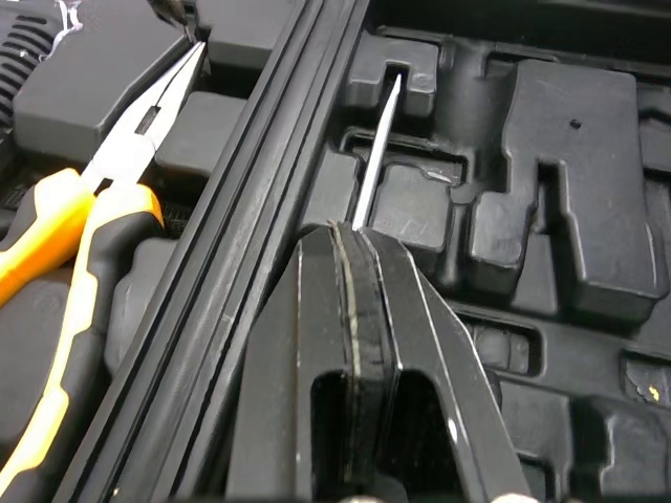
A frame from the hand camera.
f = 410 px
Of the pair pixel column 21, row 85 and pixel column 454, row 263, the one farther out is pixel column 21, row 85.
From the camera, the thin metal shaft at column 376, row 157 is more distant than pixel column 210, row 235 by 2.6 centimetres.
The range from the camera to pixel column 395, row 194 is 12.0 centimetres.
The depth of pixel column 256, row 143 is 11.4 centimetres.
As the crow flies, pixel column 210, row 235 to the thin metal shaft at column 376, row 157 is 5.6 centimetres.
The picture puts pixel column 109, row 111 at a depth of 13.5 centimetres.
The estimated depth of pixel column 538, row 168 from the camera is 12.6 centimetres.
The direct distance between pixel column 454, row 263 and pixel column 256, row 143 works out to 6.4 centimetres.
